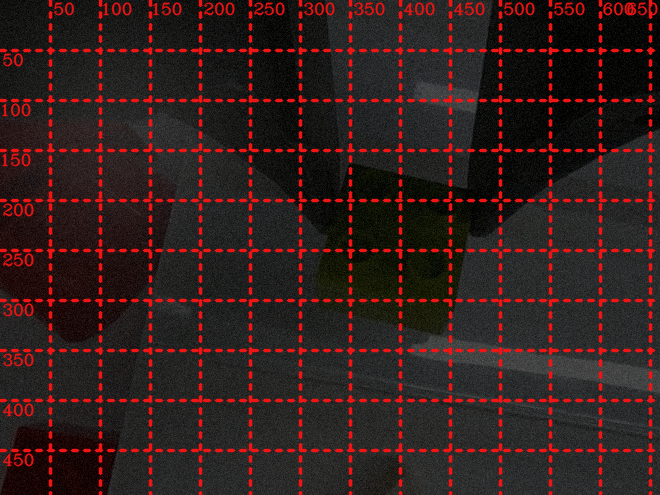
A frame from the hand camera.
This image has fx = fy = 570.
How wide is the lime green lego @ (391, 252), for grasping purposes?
1.2 inches
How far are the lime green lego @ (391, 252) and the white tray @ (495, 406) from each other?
4.0 inches
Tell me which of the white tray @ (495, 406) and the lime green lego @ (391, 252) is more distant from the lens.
the white tray
